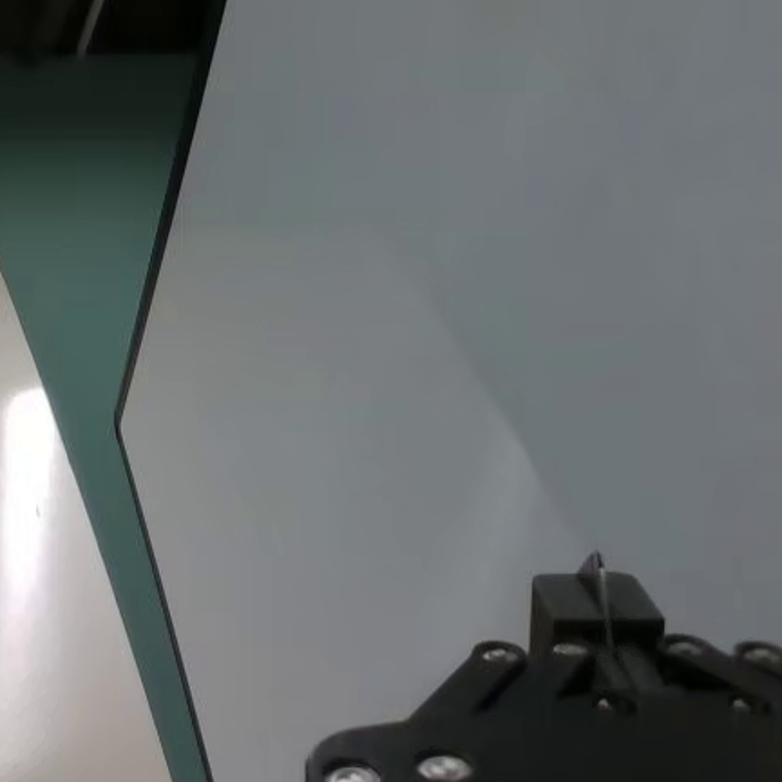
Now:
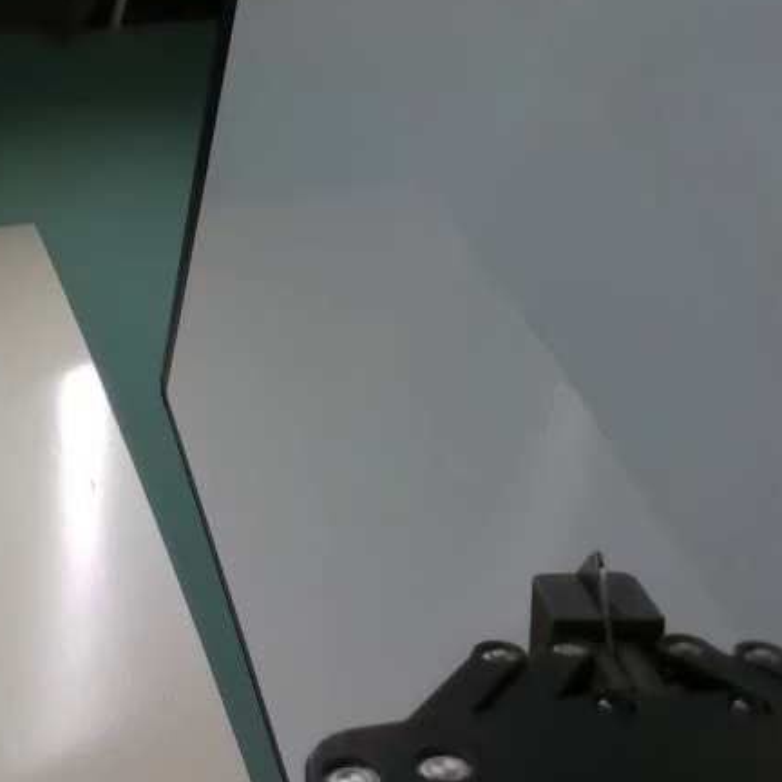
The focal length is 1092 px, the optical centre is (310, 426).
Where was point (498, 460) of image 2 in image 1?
[444, 517]
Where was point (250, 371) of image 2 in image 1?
[206, 412]
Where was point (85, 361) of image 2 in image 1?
[36, 386]
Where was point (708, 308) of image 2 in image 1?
[645, 392]
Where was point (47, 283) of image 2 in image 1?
[2, 306]
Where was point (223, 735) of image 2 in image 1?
[156, 770]
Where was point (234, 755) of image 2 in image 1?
out of view
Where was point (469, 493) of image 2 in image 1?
[415, 546]
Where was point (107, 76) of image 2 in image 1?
[72, 105]
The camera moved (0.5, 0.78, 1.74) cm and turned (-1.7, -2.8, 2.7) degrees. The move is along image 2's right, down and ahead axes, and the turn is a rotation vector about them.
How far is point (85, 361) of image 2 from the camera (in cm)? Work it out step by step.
In image 1: (36, 386)
Lens distortion: small
Corrected for the turn = (36, 386) rotated by (1.7, 2.8, -2.7) degrees = (89, 366)
Parallax in y = 366 − 361 = 5 px, too small to triangulate
Depth ≈ 173.8 cm
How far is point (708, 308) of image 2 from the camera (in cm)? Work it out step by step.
In image 1: (645, 392)
Lens distortion: small
Corrected for the turn = (645, 392) rotated by (1.7, 2.8, -2.7) degrees = (702, 341)
Parallax in y = 341 − 308 = 33 px
Pixels from centre = 341 − 426 = -85 px
Depth = (focal length × move down − pixels from centre × move ahead) ÷ parallax = (1092 × 0.78 − (-85) × 1.74) ÷ 33 = (851.76 − (-147.9)) ÷ 33 = 999.66 ÷ 33 = 30.3 cm
